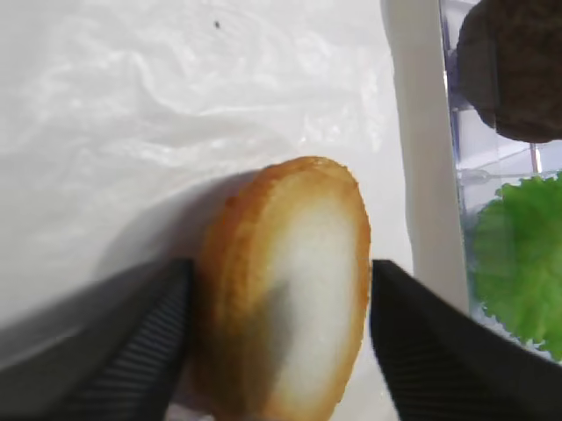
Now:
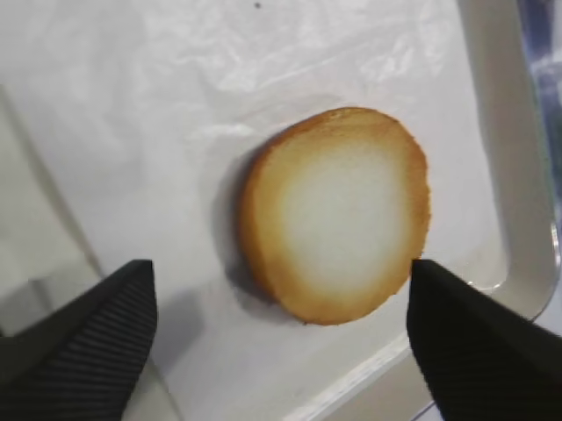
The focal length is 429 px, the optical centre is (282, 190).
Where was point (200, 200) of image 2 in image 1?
[107, 237]
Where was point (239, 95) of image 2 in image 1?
[181, 114]
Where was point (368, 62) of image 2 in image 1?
[317, 120]
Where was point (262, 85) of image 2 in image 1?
[209, 111]
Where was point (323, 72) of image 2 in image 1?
[275, 117]
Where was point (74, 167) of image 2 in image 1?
out of view
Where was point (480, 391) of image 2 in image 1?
on the gripper
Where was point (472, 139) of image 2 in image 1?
[402, 223]
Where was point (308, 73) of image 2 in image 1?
[260, 113]
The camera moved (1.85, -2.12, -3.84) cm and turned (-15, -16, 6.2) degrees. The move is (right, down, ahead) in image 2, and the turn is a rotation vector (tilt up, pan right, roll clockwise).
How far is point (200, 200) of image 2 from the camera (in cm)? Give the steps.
In image 1: (107, 237)
Lens distortion: small
Without the rotation = (107, 237) rotated by (15, 16, -6.2) degrees = (235, 135)
Disparity in y = 135 - 200 = -65 px
Pixels from centre = 135 - 190 = -55 px
Depth = (focal length * move down - pixels from centre * move ahead) / disparity = (429 * (-2.12) - (-55) * (-3.84)) / (-65) = (-909.48 - 211.2) / (-65) = -1120.68 / (-65) = 17.2 cm
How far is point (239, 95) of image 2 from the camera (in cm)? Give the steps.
In image 1: (181, 114)
Lens distortion: small
Without the rotation = (181, 114) rotated by (15, 16, -6.2) degrees = (286, -1)
Disparity in y = -1 - 95 = -96 px
Pixels from centre = -1 - 190 = -191 px
Depth = (focal length * move down - pixels from centre * move ahead) / disparity = (429 * (-2.12) - (-191) * (-3.84)) / (-96) = (-909.48 - 733.44) / (-96) = -1642.92 / (-96) = 17.1 cm
